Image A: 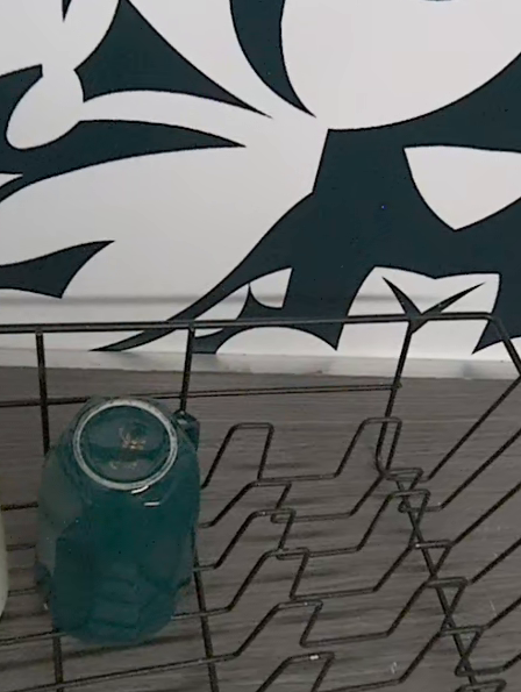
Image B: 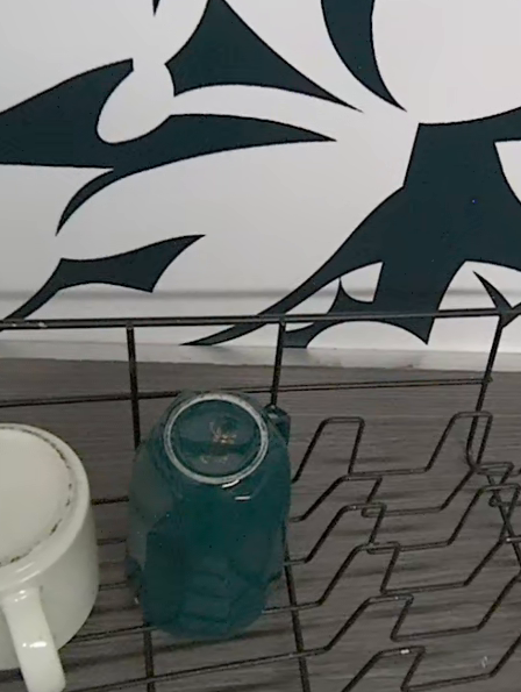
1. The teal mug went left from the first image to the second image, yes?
No.
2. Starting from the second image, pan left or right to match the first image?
Right.
